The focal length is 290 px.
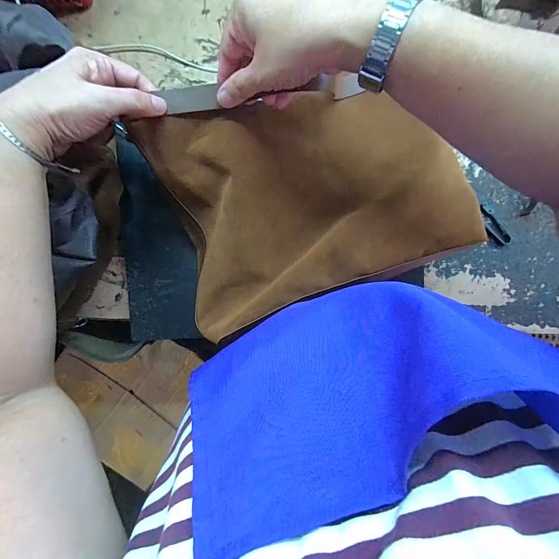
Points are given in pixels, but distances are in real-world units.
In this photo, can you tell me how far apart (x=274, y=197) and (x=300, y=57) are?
131 millimetres

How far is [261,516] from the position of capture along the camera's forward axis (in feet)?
0.457

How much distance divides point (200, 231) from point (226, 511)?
0.280 meters

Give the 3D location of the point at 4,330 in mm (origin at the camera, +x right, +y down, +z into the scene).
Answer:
(-194, 36, 201)

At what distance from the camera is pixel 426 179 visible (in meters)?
0.305

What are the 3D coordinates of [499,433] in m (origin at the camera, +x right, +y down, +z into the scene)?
(0.096, 0.067, 0.124)

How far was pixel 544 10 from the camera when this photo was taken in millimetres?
376

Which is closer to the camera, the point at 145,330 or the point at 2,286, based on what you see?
the point at 2,286

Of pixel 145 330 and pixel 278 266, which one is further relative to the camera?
pixel 145 330

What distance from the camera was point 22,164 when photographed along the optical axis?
0.204 meters

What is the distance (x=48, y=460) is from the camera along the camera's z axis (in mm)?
185

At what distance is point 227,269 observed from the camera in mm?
316

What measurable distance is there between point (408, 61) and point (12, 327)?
0.318 metres

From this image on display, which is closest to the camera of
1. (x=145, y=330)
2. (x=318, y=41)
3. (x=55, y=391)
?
(x=318, y=41)

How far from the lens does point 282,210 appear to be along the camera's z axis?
315 millimetres

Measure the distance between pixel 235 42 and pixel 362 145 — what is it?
0.160 meters

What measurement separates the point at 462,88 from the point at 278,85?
0.410 feet

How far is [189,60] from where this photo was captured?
40.1cm

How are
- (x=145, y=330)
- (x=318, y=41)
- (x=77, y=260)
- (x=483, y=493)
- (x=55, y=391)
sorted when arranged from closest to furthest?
(x=483, y=493) < (x=318, y=41) < (x=55, y=391) < (x=77, y=260) < (x=145, y=330)

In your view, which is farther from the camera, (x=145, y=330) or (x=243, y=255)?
(x=145, y=330)

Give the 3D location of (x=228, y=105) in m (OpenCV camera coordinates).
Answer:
(-0.046, -0.158, 0.258)

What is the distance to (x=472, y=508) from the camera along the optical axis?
10.5cm

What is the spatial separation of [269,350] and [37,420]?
0.548 feet
